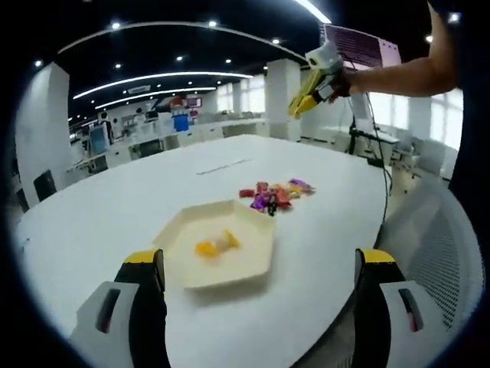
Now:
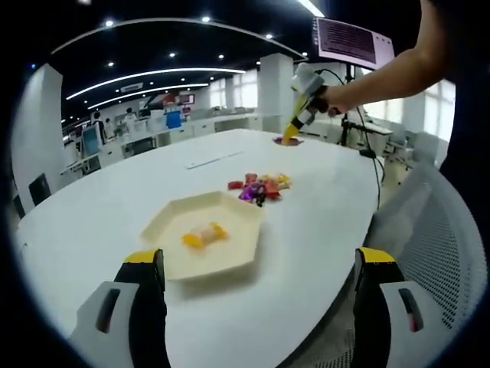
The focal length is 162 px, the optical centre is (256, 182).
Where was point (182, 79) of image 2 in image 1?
[189, 82]
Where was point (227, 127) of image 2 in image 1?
[234, 132]
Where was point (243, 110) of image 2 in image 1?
[250, 115]
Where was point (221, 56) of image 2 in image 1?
[228, 60]
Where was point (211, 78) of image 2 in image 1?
[218, 82]
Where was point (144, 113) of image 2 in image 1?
[151, 114]
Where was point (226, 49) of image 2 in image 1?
[233, 54]
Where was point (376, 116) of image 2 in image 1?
[383, 123]
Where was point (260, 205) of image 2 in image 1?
[272, 214]
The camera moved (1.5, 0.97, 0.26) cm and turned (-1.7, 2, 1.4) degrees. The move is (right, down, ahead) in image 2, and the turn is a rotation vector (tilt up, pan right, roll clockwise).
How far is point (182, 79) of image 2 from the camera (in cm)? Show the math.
Match in image 1: (189, 82)
Lens distortion: too large to triangulate
Depth by eye ≈ 519.0 cm
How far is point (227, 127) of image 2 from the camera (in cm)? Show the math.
Match in image 1: (234, 132)
Lens distortion: small
With the camera's turn undone = (234, 132) rotated by (1.7, -2, -1.4) degrees = (227, 127)
Parallax in x = 227 − 227 = 0 px, too small to triangulate
Depth by eye ≈ 332.0 cm
